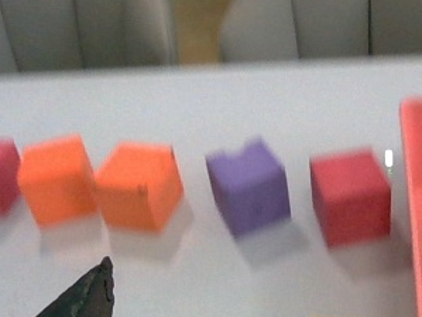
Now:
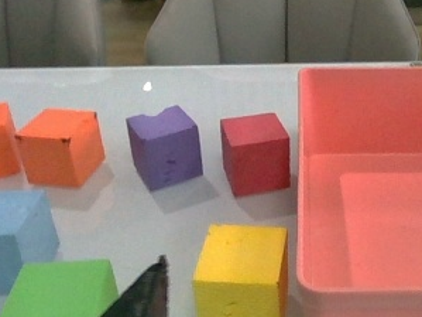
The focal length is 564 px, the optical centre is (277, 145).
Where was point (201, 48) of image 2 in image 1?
[277, 40]
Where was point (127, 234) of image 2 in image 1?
[213, 297]
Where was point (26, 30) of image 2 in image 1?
[96, 24]
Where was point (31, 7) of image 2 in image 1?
[100, 0]
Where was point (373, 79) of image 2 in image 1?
out of view
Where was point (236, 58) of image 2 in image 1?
[315, 45]
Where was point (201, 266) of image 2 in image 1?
out of view
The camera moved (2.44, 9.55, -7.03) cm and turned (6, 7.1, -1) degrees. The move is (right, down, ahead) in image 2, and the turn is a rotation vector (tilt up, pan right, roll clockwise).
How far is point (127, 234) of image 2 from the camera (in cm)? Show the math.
Same point in image 1: (213, 297)
Lens distortion: small
Without the rotation = (213, 297) rotated by (-6, -7.1, 1) degrees = (134, 365)
Disparity in y = 365 - 234 = 131 px
Pixels from centre = 365 - 145 = 220 px
Depth = (focal length × move down - pixels from centre × move ahead) / disparity = (564 × 9.55 - 220 × (-7.03)) / 131 = (5386.2 - (-1546.6)) / 131 = 6932.8 / 131 = 52.9 cm
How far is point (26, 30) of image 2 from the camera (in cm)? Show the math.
Same point in image 1: (96, 24)
Lens distortion: small
Without the rotation = (96, 24) rotated by (-6, -7.1, 1) degrees = (21, 77)
Disparity in y = 77 - 30 = 47 px
Pixels from centre = 77 - 145 = -68 px
Depth = (focal length × move down - pixels from centre × move ahead) / disparity = (564 × 9.55 - (-68) × (-7.03)) / 47 = (5386.2 - 478.04) / 47 = 4908.16 / 47 = 104.4 cm
